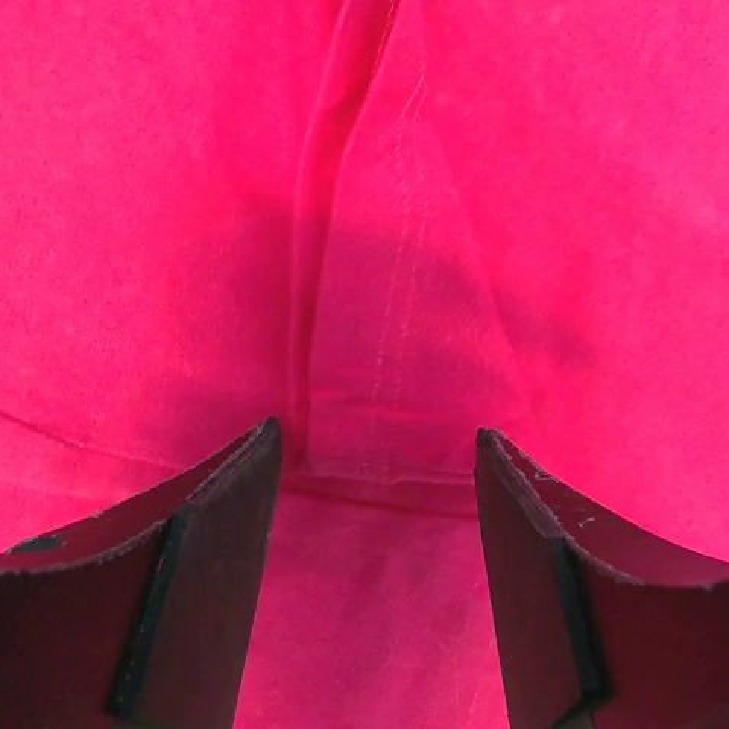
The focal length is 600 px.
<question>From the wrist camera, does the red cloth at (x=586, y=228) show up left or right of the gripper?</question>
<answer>right</answer>
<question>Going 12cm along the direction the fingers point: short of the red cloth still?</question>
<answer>no</answer>
